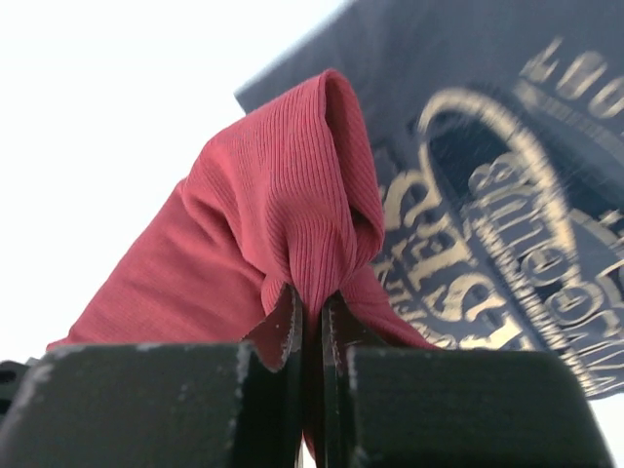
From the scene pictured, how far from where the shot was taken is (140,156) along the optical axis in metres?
0.36

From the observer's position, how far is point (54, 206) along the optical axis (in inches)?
16.72

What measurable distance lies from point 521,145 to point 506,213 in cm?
3.7

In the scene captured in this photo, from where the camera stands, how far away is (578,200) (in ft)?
0.65

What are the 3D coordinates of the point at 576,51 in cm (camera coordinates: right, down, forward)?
(12.1, -8.8, 18.1)

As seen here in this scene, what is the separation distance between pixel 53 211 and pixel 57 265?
72 mm

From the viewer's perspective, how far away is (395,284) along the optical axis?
0.25 m

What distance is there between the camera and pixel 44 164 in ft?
1.34

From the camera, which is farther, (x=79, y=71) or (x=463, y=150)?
(x=79, y=71)

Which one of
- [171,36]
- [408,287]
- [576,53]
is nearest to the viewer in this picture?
[576,53]

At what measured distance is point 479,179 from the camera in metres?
0.21

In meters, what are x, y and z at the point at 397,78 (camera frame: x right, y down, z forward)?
(0.042, -0.088, 0.214)

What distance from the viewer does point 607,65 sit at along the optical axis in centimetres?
17.8

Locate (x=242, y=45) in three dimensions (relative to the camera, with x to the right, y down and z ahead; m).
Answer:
(-0.062, -0.146, 0.290)

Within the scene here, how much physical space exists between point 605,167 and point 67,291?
543mm

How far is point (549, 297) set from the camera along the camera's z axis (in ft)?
0.71

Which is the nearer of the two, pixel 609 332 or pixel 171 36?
pixel 609 332

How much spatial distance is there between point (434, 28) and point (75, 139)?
14.23 inches

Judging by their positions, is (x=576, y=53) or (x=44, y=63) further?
(x=44, y=63)

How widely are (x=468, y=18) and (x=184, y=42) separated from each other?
0.742 ft

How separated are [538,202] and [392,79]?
0.345 ft

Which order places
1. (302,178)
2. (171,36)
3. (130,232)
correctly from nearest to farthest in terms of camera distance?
(302,178) → (171,36) → (130,232)

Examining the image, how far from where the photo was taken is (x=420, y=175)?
0.22m
